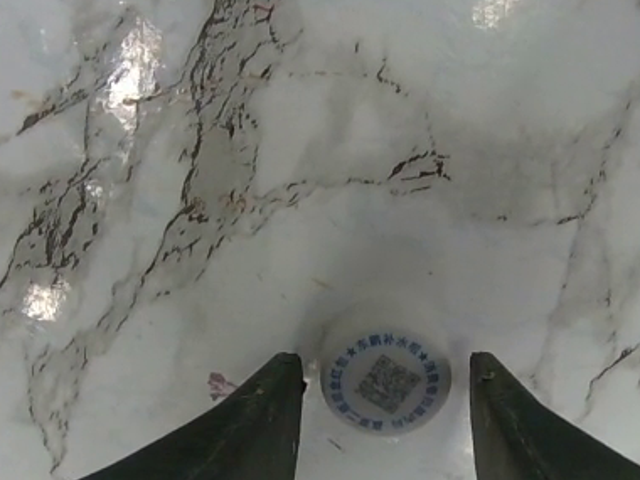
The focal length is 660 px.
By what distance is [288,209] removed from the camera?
5.76 inches

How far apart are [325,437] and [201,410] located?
31mm

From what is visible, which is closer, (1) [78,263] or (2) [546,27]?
(2) [546,27]

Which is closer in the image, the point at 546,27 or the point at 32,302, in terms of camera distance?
the point at 546,27

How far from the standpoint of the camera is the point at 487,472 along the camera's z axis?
0.352 feet

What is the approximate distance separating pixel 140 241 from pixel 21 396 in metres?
0.050

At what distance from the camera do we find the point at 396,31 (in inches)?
5.29

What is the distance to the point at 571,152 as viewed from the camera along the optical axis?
139 millimetres

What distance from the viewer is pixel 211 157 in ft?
0.472

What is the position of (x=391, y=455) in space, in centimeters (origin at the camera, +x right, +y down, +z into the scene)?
(1.8, 5.4, 16.3)

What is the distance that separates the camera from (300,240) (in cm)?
14.8

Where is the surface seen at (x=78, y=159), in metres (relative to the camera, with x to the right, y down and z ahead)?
(-0.049, -0.017, 0.146)

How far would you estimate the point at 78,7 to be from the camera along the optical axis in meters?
0.137

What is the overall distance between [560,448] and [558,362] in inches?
2.92

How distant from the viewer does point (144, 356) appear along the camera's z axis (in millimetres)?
158

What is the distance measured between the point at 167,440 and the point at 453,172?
0.263 feet

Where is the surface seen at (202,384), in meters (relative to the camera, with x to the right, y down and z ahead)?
(-0.027, 0.034, 0.160)

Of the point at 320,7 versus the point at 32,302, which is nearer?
the point at 320,7

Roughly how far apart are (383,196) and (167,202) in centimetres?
4.6

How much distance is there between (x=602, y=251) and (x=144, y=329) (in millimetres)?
106

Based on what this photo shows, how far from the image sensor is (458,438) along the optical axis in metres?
0.161
